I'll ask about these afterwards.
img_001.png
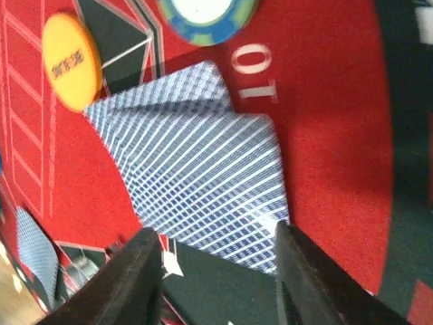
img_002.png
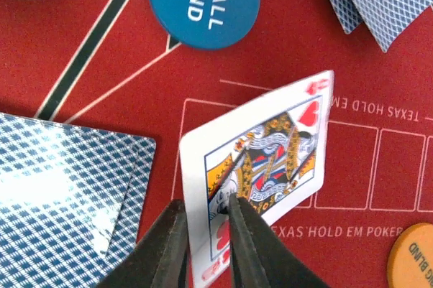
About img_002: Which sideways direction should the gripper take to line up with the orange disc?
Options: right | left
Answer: right
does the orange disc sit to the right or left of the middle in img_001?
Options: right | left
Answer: left
